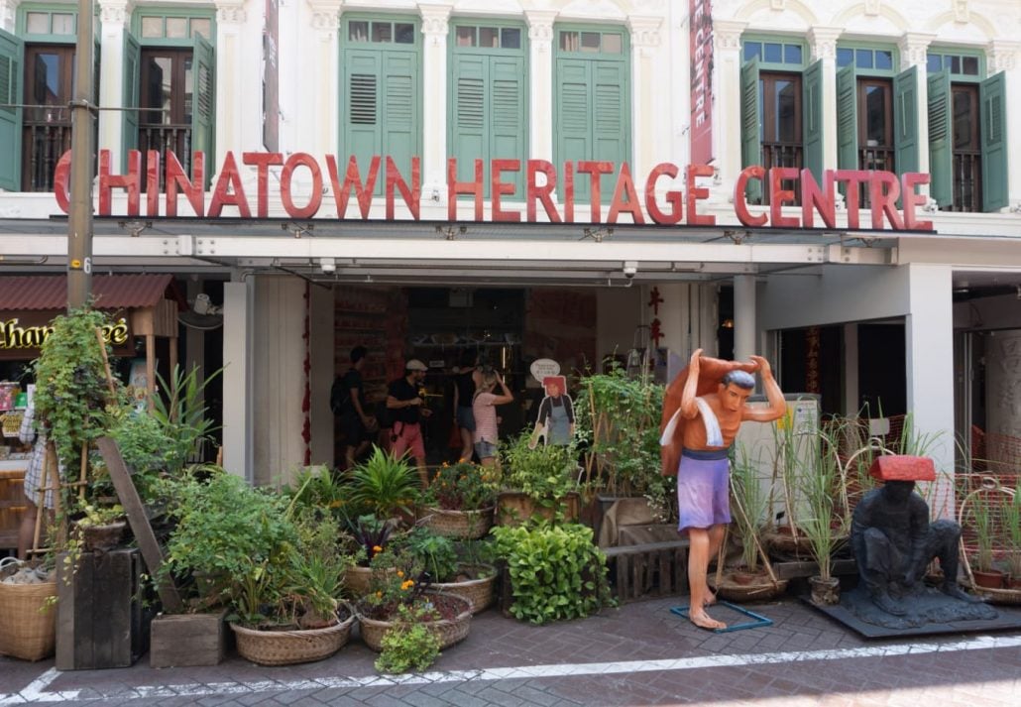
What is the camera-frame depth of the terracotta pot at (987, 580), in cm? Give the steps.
Edge pixels: (973, 577), (1006, 579)
True size parallel to the image plane ≈ 26.9 cm
Size in pixels = sqrt((1006 - 973)^2 + (579 - 577)^2) = 33 px
Focal length ≈ 730 px
Distance from the camera = focal length * true size / size in pixels = 730 * 26.9 / 33 = 595.1 cm
